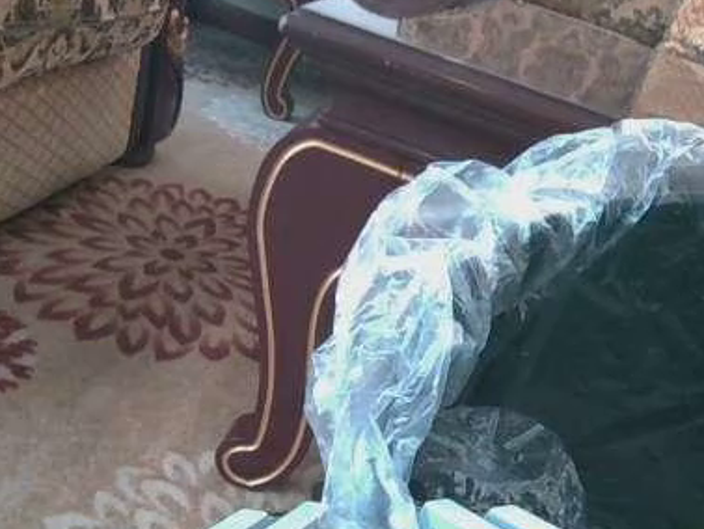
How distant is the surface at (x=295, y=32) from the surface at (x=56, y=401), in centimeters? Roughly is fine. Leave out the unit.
53

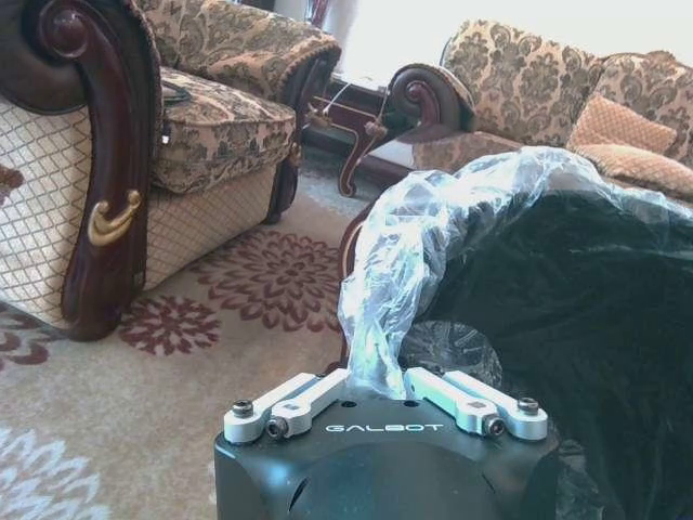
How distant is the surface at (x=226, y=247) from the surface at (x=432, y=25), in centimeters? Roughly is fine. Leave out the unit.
194

